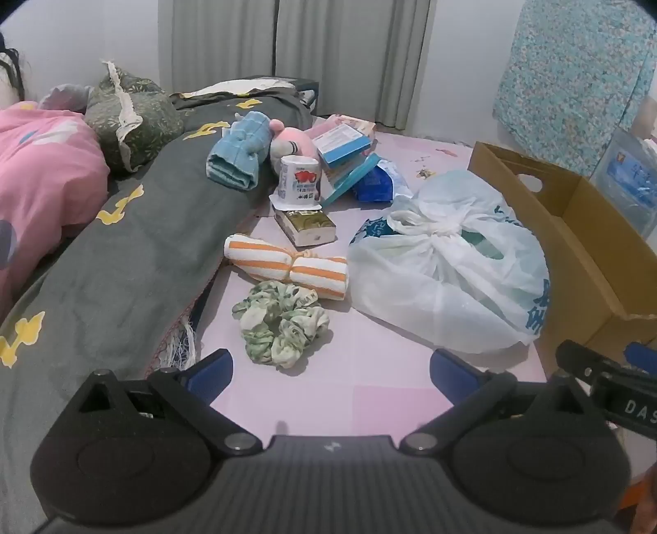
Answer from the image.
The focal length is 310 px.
Q: closer to camera: the milk carton at 299,181 or the rolled orange-striped towel at 288,265?
A: the rolled orange-striped towel
Q: How far back from the lens is the small gold-patterned box at 306,226? Answer in centimeters.
A: 35.0 cm
Q: How much greater is the camera distance to the green pillow at 127,120 than to the green-and-white scrunchie at 281,325? Answer in centimeters.
A: 7.7 cm
